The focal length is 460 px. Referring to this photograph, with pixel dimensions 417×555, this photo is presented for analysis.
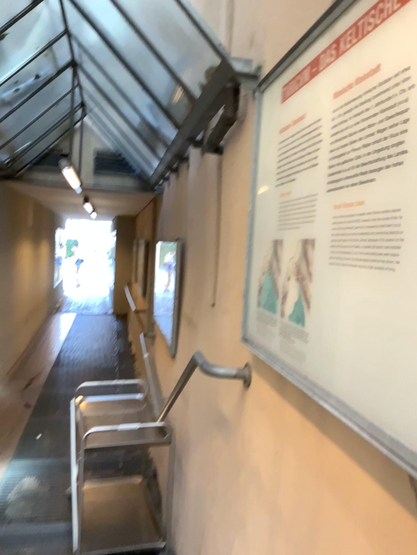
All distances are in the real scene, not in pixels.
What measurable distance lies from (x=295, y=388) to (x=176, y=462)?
1987mm

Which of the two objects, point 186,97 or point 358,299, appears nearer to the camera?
point 358,299

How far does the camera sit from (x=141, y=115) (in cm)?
318

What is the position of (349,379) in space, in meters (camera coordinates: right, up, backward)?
(0.28, -0.21, -0.92)

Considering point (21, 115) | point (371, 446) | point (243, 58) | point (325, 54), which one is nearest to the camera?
point (371, 446)

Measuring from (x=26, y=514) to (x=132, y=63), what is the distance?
3.07 metres

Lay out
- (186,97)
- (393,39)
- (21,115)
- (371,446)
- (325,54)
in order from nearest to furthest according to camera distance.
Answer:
(393,39), (371,446), (325,54), (186,97), (21,115)

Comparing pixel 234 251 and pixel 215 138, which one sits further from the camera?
pixel 215 138

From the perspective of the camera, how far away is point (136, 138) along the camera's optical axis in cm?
378

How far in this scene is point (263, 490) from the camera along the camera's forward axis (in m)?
1.48

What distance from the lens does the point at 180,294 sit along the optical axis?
11.2ft

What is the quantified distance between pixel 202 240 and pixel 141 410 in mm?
1419

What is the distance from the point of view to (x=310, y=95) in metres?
1.15

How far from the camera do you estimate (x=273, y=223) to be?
1378 mm

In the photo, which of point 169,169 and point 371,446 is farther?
point 169,169

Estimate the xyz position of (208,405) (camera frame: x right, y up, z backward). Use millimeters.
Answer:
(-4, -643, -2297)

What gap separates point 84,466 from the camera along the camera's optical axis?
401 cm

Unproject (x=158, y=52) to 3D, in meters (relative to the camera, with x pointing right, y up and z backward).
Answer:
(-0.24, 1.07, -2.20)

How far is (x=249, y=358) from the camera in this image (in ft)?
5.59

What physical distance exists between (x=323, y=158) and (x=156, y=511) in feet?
9.44

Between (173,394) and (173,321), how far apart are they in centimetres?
118

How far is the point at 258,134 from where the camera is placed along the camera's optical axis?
1.53 meters

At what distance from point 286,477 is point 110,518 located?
6.90 feet
